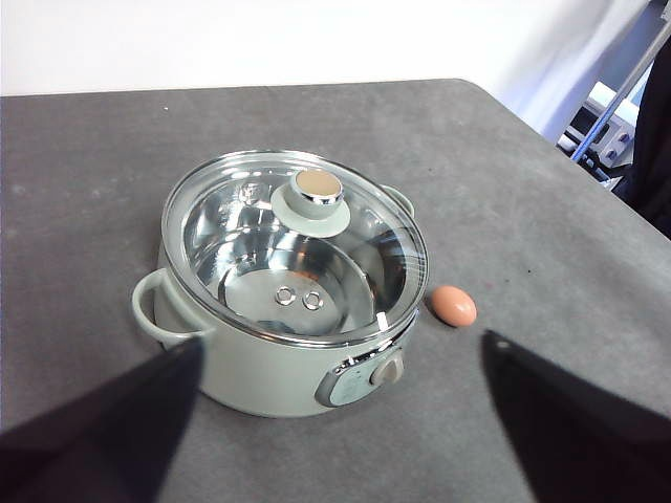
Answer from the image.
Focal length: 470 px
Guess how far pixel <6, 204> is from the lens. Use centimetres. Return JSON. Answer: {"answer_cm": 53.4}
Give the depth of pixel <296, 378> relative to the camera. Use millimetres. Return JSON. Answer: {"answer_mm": 372}
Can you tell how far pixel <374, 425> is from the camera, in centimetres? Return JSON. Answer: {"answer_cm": 46.8}
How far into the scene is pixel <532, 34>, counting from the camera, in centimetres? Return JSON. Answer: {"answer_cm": 120.3}
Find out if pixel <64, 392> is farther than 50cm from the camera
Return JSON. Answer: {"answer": false}
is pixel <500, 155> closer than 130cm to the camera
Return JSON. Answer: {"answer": true}
